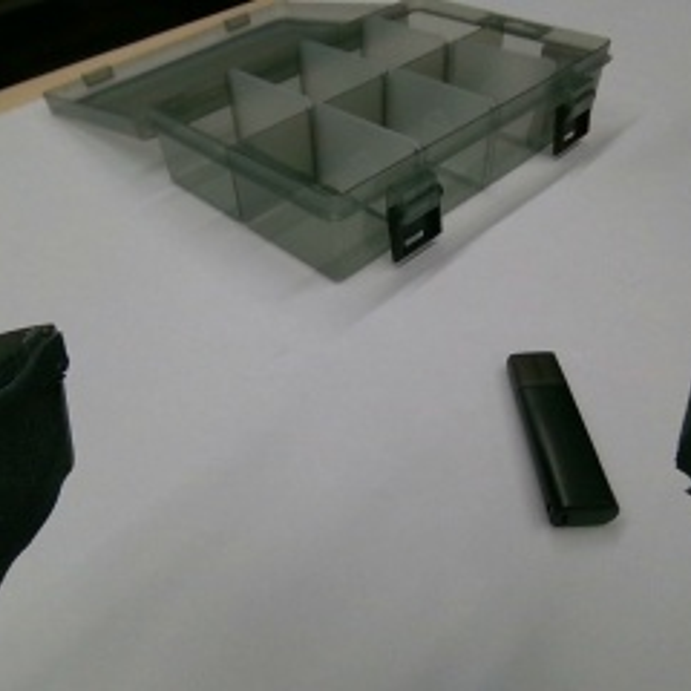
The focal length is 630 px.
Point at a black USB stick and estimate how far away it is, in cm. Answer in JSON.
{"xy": [580, 496], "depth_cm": 16.9}
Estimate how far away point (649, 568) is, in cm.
16.3
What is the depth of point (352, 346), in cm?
22.9
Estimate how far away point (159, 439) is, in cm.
20.4
